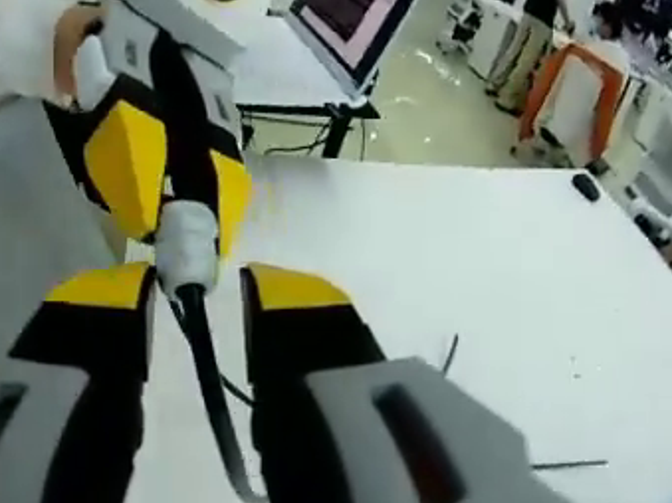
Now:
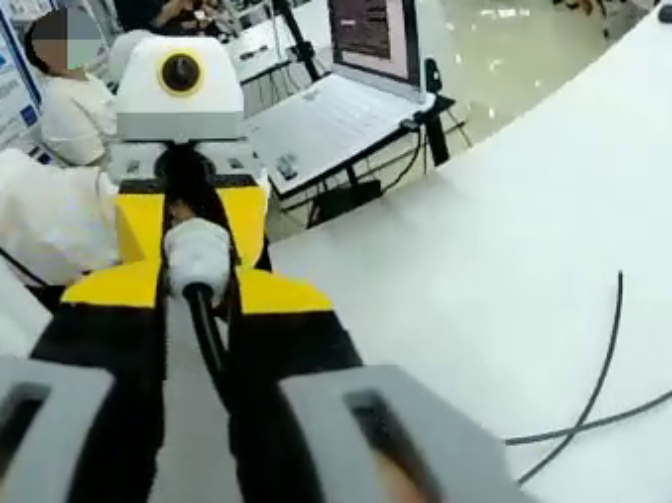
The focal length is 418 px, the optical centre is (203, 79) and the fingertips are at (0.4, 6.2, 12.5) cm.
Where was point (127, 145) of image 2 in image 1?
[126, 12]
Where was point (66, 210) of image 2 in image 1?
[8, 28]
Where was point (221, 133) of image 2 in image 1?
[214, 54]
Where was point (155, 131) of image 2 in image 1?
[159, 14]
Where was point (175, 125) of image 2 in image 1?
[181, 21]
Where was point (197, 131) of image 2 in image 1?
[195, 38]
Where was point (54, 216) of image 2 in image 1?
out of view
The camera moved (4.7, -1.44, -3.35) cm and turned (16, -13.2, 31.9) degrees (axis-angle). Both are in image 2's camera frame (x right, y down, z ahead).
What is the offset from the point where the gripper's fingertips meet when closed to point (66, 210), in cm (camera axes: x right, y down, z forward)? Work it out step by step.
Match in image 1: (8, 28)
Lens distortion: too large to triangulate
Estimated depth ≈ 33.7 cm
Right of the camera ≈ -11.9 cm
Down from the camera ≈ 11.4 cm
From the fingertips = (right, down, depth) - fingertips = (-11.9, 11.4, 33.7) - (0.4, 6.2, 12.5) = (-12.3, 5.2, 21.2) cm
Between the fingers? no
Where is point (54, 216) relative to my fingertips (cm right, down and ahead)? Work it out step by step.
Match in image 1: out of view, so can't triangulate
Estimated depth ≈ 33.3 cm
Right of the camera ≈ -12.9 cm
Down from the camera ≈ 11.9 cm
From the fingertips = (right, down, depth) - fingertips = (-12.9, 11.9, 33.3) - (0.4, 6.2, 12.5) = (-13.3, 5.7, 20.8) cm
Between the fingers? no
